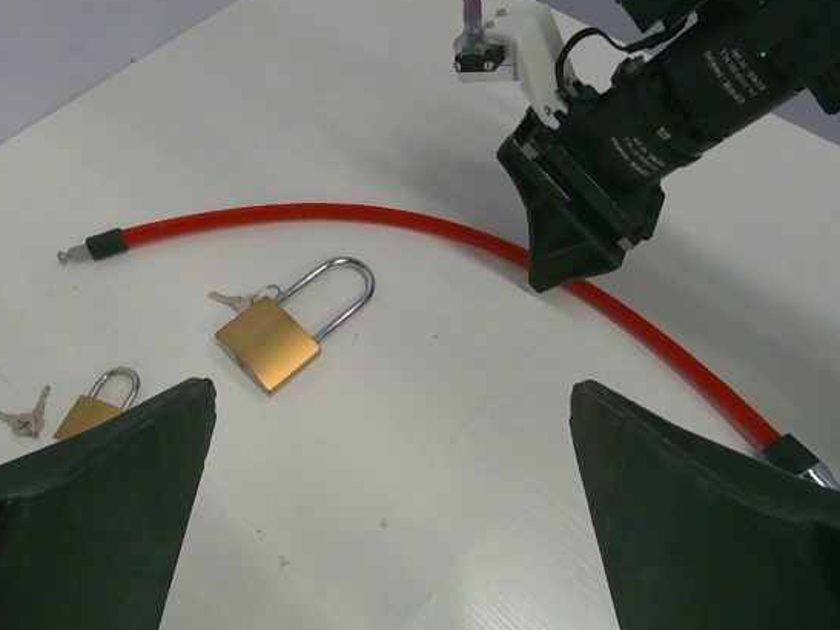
The gap between the jaw tips and the small brass padlock located at x=266, y=340 is about 25.9cm.
Measured against the claw, the small key located at x=26, y=424 lies left.
Moving straight along its axis, the tool tip reaches the level of the small key located at x=26, y=424 after 11.0cm.
